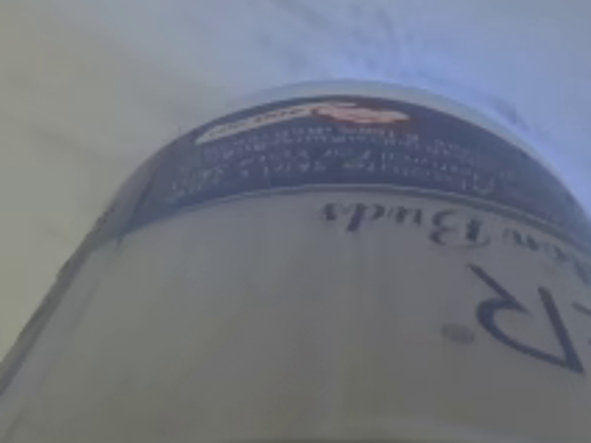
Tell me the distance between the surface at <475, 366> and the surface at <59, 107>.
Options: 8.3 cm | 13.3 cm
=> 13.3 cm
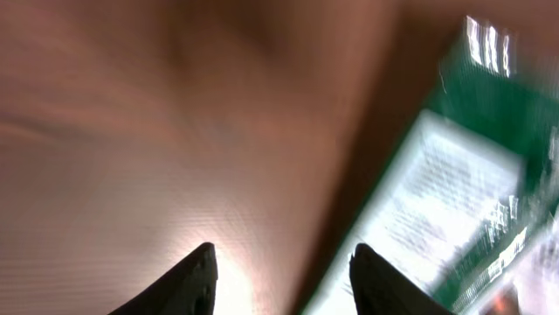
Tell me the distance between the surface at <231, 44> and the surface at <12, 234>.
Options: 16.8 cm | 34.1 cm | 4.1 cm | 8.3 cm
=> 16.8 cm
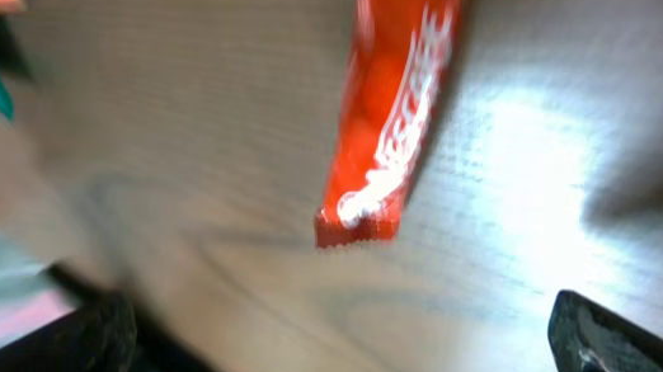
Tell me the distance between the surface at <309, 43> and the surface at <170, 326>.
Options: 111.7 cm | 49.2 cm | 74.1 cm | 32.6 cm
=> 32.6 cm
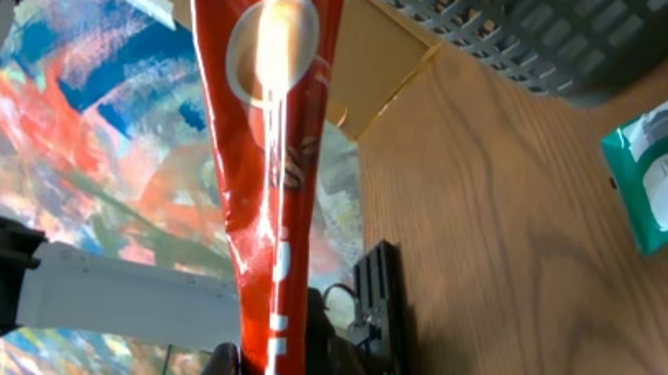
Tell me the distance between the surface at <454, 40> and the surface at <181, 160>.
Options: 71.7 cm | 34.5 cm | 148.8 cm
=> 71.7 cm
